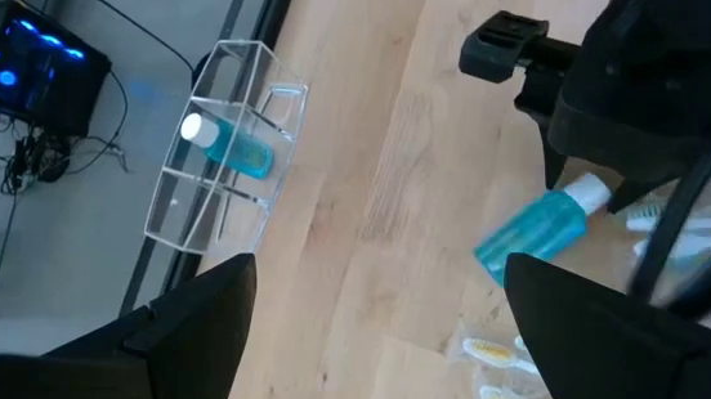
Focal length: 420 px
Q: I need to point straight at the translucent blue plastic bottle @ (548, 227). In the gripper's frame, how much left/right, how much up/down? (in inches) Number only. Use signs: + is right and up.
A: 4.6, -2.0
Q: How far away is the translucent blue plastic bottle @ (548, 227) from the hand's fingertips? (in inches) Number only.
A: 7.4
